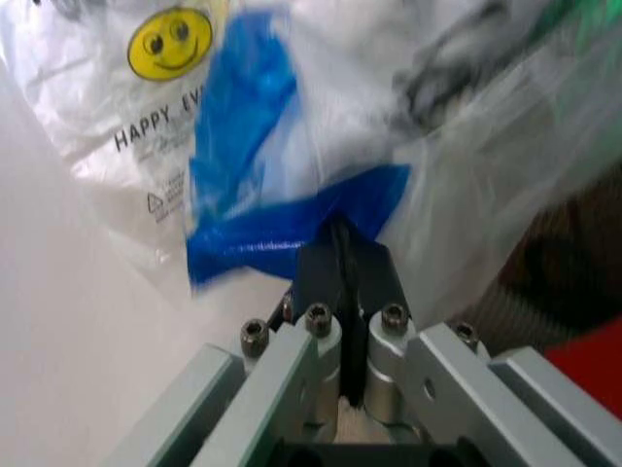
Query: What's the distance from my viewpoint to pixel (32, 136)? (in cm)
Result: Roughly 34.2 centimeters from the viewpoint.
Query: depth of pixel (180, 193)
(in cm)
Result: Maybe 38.4 centimeters.
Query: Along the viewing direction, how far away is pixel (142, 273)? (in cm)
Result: Around 38.6 centimeters.
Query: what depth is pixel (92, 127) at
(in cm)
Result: 34.5 centimeters, roughly.
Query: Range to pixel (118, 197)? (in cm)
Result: 35.6 centimeters.
